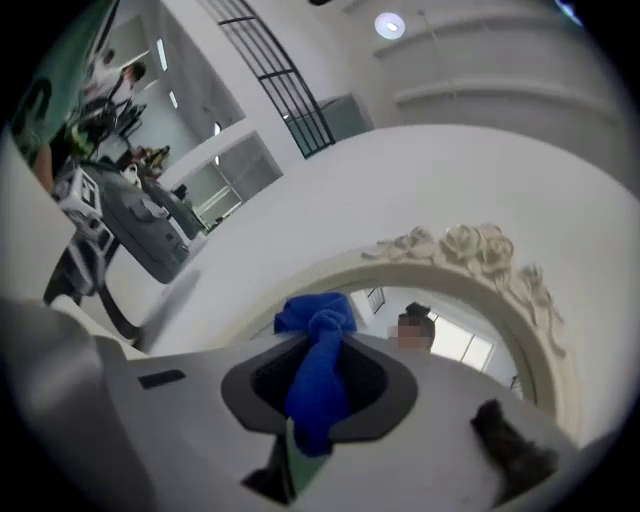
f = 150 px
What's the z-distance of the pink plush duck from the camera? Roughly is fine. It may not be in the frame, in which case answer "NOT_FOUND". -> NOT_FOUND
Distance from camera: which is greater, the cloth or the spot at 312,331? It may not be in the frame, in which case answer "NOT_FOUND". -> The spot at 312,331
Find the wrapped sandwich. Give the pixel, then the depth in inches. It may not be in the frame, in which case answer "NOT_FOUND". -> NOT_FOUND
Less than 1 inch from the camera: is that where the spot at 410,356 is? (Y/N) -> N
